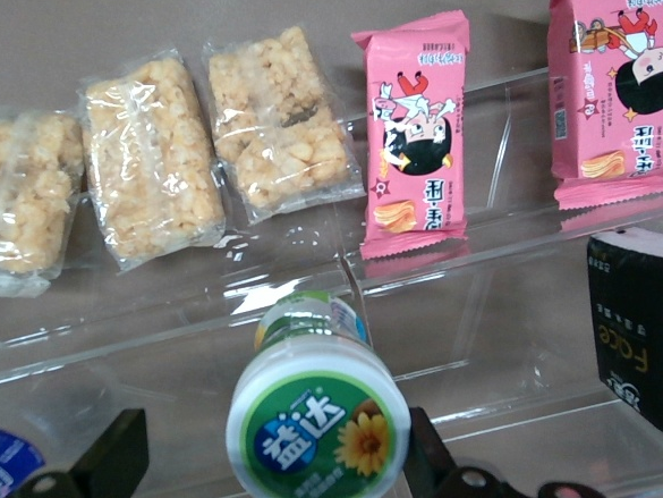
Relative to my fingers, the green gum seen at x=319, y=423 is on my right.
